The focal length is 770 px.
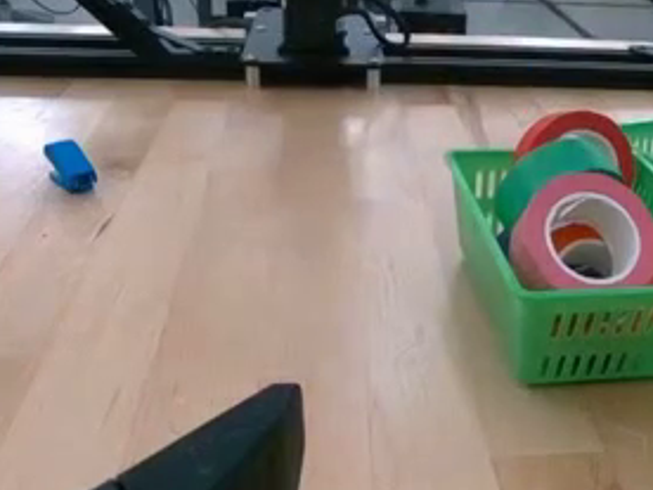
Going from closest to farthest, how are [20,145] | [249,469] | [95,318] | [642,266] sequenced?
[249,469]
[642,266]
[95,318]
[20,145]

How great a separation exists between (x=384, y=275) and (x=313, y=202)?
9.7 centimetres

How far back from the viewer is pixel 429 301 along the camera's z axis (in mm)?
392

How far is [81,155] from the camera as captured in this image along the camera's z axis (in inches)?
20.22

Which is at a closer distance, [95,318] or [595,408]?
[595,408]

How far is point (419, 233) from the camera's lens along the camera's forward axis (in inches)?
18.05

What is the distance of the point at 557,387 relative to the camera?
0.329m

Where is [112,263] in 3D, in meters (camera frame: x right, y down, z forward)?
(-0.112, 0.011, 0.430)

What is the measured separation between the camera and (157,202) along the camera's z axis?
1.635 ft

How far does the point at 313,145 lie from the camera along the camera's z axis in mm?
580

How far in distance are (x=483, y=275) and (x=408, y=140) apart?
0.242 metres

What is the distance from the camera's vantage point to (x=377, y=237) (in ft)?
1.485

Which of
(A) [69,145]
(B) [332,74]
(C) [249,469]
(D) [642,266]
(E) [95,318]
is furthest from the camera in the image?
(B) [332,74]

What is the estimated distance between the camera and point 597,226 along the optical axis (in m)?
0.332

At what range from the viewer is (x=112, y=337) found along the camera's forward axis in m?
0.370

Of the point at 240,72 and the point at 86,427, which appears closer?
the point at 86,427

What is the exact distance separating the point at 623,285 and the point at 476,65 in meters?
0.448

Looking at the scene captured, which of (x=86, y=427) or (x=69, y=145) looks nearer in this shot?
(x=86, y=427)

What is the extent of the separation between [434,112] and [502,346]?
0.335m

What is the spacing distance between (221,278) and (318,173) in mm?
146

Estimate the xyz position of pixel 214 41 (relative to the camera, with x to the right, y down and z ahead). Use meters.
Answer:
(-0.101, -0.189, 0.753)

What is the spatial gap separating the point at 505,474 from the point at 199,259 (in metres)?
0.218

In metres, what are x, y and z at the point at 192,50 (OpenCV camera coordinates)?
(-0.116, -0.172, 0.721)
